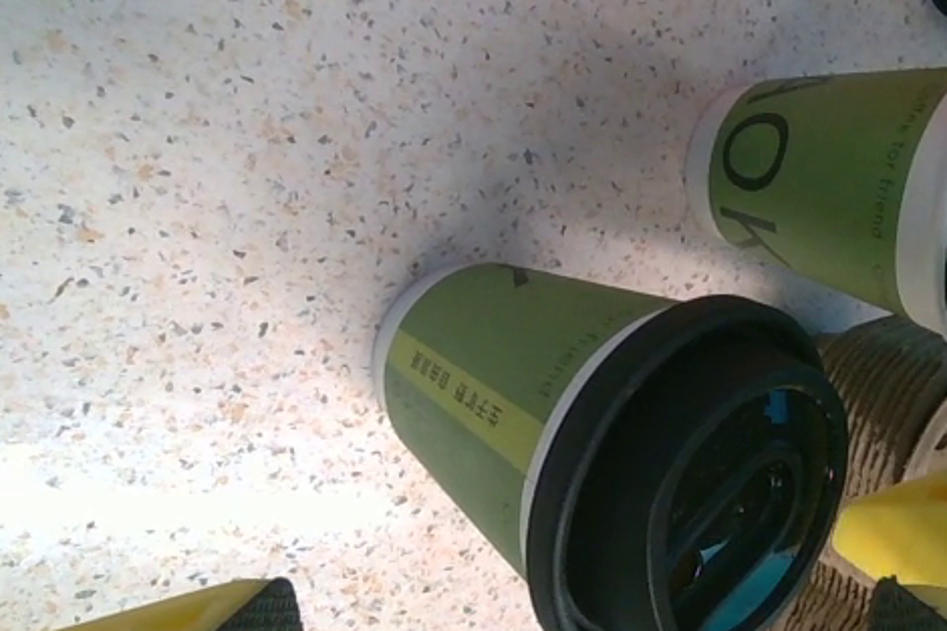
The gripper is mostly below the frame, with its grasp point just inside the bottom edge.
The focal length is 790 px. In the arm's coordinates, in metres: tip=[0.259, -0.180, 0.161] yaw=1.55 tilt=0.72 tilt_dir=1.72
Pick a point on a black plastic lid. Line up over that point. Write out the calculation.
Black plastic lid: at (603, 456)
Going straight down, the gripper lands at: (203, 310)
Gap right in the picture ≈ 0.038 m
Gap up in the picture ≈ -0.009 m
Picture right, in the arm's axes = (cos(yaw), sin(yaw)) = (cos(1.55), sin(1.55)) = (0.021, 1.000)
Picture up, in the arm's axes = (-sin(yaw), cos(yaw)) = (-1.000, 0.021)
Move = gap right × picture right + gap up × picture up = 0.038 × (0.021, 1.000) + (-0.009) × (-1.000, 0.021) = (0.010, 0.038) m
Target = tip + move = (0.259, -0.180) + (0.010, 0.038) = (0.269, -0.142) m
Length of the move = √(0.010² + 0.038²) = 0.039 m
Lined up before moving (within 0.02 m)? 0.039 ≥ 0.02, so no
